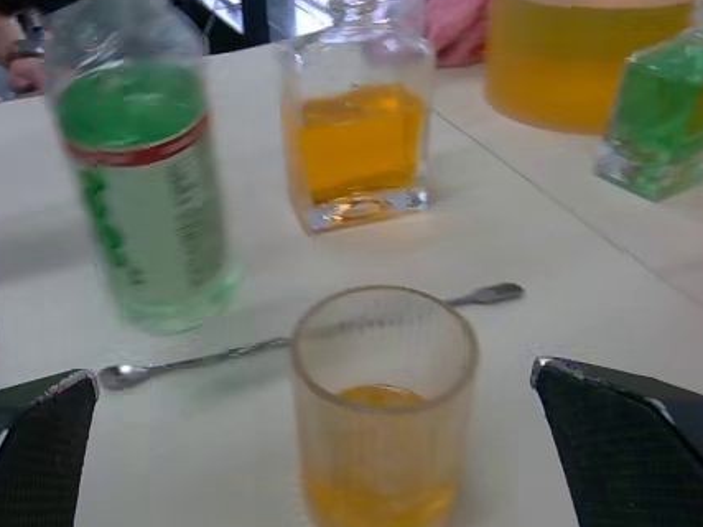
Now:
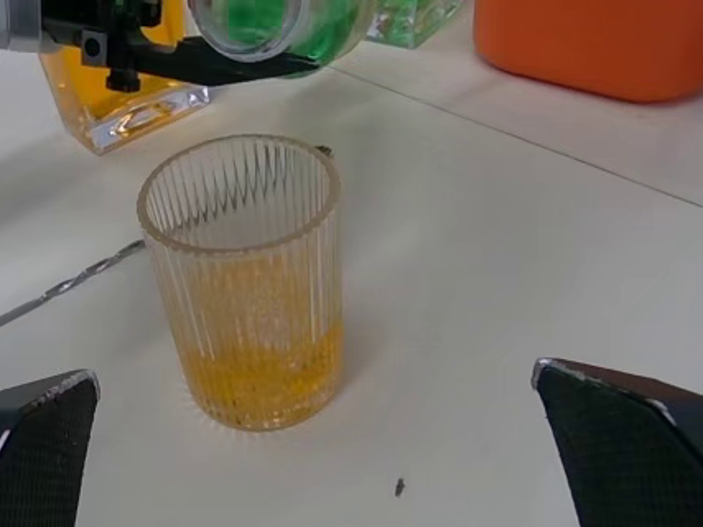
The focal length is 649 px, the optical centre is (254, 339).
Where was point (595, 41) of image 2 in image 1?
out of view
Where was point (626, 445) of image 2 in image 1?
on the gripper
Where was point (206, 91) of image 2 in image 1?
[425, 197]
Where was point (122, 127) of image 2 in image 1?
[338, 215]
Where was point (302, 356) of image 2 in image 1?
[405, 501]
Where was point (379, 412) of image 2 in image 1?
out of view
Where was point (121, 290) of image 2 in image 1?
[281, 372]
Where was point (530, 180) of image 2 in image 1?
out of view
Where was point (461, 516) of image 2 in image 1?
out of view
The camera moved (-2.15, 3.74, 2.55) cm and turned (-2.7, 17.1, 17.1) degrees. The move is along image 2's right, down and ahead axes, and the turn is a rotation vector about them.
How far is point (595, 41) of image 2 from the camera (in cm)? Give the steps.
Same point in image 1: out of view, so can't triangulate
Estimated depth: about 37.9 cm
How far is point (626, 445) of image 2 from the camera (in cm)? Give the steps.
Same point in image 1: it moves with the camera, so can't triangulate
Estimated depth: about 7.9 cm
